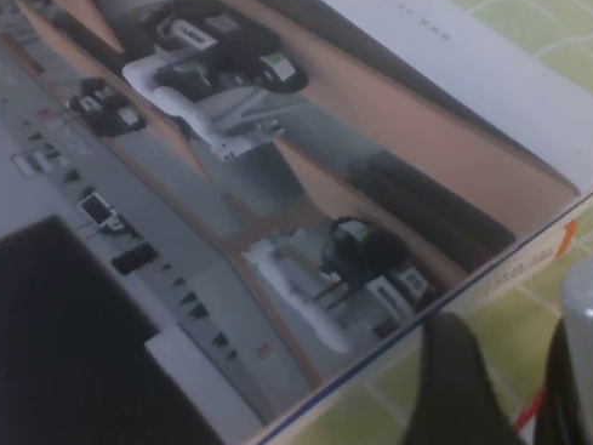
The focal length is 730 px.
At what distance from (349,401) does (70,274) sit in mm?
106

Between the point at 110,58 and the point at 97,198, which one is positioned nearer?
the point at 97,198

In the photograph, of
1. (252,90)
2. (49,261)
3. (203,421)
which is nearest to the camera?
(203,421)

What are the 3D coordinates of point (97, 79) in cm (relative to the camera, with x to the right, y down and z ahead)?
(-6.0, -4.4, 22.6)

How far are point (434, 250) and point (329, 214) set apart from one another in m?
0.030

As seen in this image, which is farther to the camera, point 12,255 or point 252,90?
point 252,90

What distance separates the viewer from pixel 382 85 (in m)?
0.244

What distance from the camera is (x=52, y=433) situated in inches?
5.90

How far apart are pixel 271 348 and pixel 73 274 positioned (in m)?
0.051

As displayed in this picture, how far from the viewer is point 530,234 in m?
0.207

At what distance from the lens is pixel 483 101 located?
0.245 meters

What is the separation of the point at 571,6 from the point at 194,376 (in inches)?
13.62

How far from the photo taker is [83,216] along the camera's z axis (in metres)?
0.188

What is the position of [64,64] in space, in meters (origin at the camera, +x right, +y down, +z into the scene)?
(-0.071, -0.048, 0.228)

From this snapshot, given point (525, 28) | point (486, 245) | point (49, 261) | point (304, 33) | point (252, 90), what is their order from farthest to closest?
point (525, 28) → point (304, 33) → point (252, 90) → point (486, 245) → point (49, 261)

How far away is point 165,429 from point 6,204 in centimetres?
7.5

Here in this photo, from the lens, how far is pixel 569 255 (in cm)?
29.5

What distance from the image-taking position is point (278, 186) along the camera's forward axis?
205 millimetres

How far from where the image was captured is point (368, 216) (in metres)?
0.202

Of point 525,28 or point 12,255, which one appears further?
point 525,28

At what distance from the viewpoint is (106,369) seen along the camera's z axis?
161mm

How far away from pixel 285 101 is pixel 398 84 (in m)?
0.041

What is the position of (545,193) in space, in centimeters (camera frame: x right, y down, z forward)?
(7.4, -0.9, 21.9)
